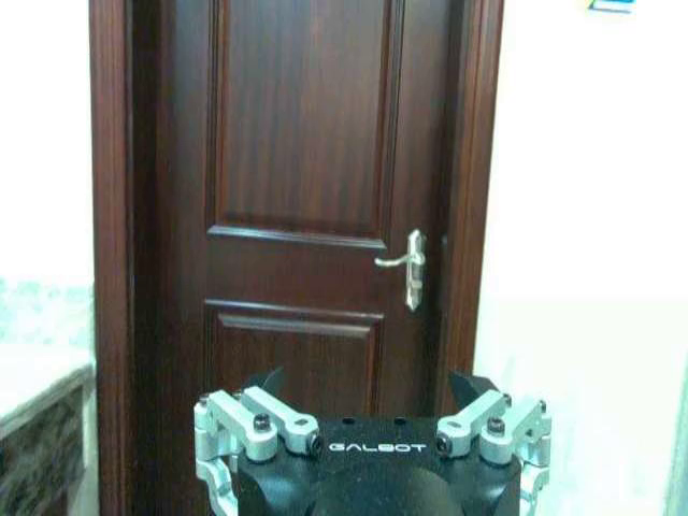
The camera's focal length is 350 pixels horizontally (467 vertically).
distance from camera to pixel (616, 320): 0.766 m.
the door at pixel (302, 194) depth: 0.825 m.
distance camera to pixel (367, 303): 0.845 m.
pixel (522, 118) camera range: 0.730 m.
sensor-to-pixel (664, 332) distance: 0.770 m.
